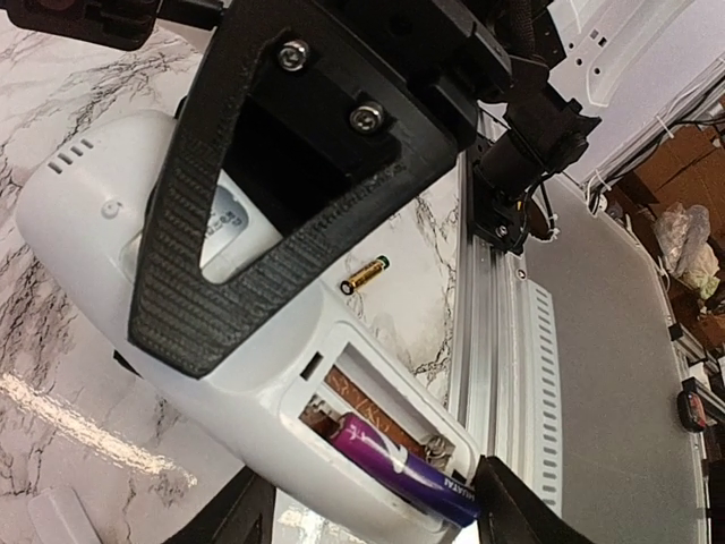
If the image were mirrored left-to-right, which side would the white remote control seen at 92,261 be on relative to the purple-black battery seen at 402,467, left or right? right
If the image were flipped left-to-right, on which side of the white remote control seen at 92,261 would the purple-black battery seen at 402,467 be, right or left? left
